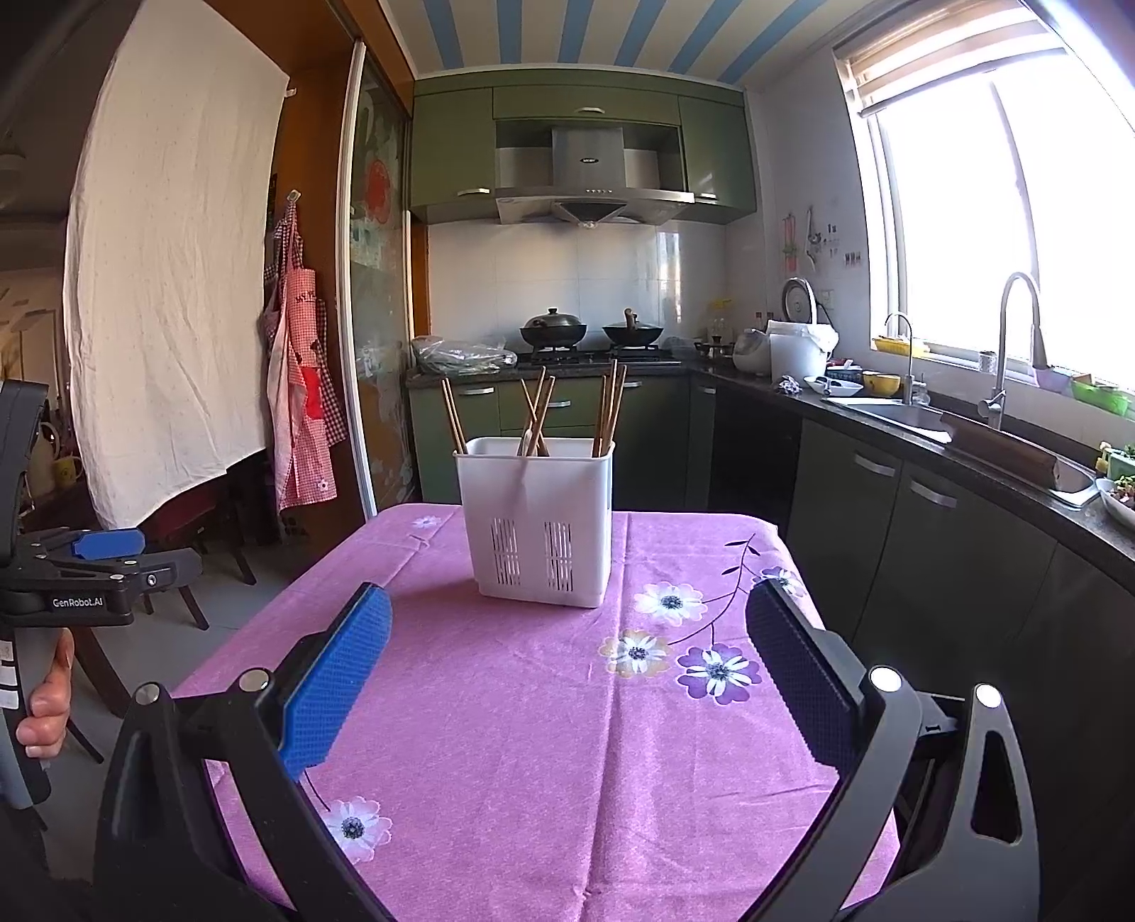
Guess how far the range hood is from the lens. 1.741 m.
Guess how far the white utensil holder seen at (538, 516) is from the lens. 0.400 m.
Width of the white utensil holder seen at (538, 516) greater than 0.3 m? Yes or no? No.
